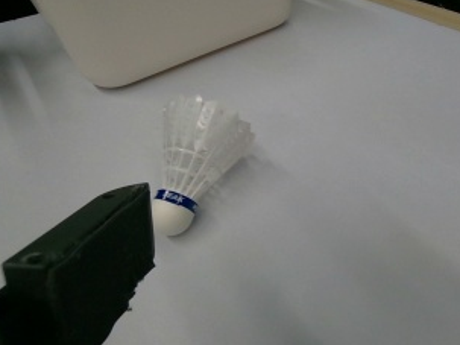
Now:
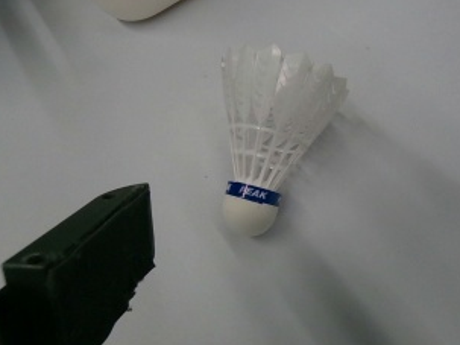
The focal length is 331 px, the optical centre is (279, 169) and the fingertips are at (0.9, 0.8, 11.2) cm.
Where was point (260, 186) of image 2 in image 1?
[179, 192]
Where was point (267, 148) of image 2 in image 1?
[188, 165]
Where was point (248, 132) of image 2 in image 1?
[175, 153]
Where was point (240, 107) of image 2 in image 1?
[171, 136]
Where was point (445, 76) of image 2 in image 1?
[335, 136]
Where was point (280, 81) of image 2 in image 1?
[200, 118]
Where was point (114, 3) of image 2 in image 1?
[96, 74]
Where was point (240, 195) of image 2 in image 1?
[162, 197]
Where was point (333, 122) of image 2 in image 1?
[246, 160]
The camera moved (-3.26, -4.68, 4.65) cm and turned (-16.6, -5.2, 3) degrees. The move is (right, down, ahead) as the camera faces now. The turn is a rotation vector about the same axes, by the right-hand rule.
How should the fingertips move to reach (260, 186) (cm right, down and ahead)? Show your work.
Match in image 1: (179, 192)
Lens distortion: small
With the camera's turn undone = (179, 192) rotated by (16.6, 5.2, -3) degrees = (208, 100)
Shift in y = 100 - 186 = -86 px
Pixels from centre = 100 - 169 = -69 px
Depth = (focal length * move down - pixels from centre * move ahead) / shift = (331 * (-4.68) - (-69) * 4.65) / (-86) = (-1549.08 - (-320.85)) / (-86) = -1228.23 / (-86) = 14.3 cm
Right of the camera = (x - centre x) * depth / focal length = (260 - 279) * 14.3 / 331 = -0.8 cm
Down from the camera = (y - centre y) * depth / focal length = (186 - 169) * 14.3 / 331 = 0.7 cm
From the fingertips = (right, down, depth) - fingertips = (-0.8, 0.7, 14.3) - (0.9, 0.8, 11.2) = (-1.7, -0.1, 3.1) cm
Between the fingers? no
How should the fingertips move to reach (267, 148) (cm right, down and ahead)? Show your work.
Match in image 1: (188, 165)
Lens distortion: small
With the camera's turn undone = (188, 165) rotated by (16.6, 5.2, -3) degrees = (214, 71)
Shift in y = 71 - 148 = -77 px
Pixels from centre = 71 - 169 = -98 px
Depth = (focal length * move down - pixels from centre * move ahead) / shift = (331 * (-4.68) - (-98) * 4.65) / (-77) = (-1549.08 - (-455.7)) / (-77) = -1093.38 / (-77) = 14.2 cm
Right of the camera = (x - centre x) * depth / focal length = (267 - 279) * 14.2 / 331 = -0.5 cm
Down from the camera = (y - centre y) * depth / focal length = (148 - 169) * 14.2 / 331 = -0.9 cm
From the fingertips = (right, down, depth) - fingertips = (-0.5, -0.9, 14.2) - (0.9, 0.8, 11.2) = (-1.4, -1.7, 3.0) cm
Between the fingers? no
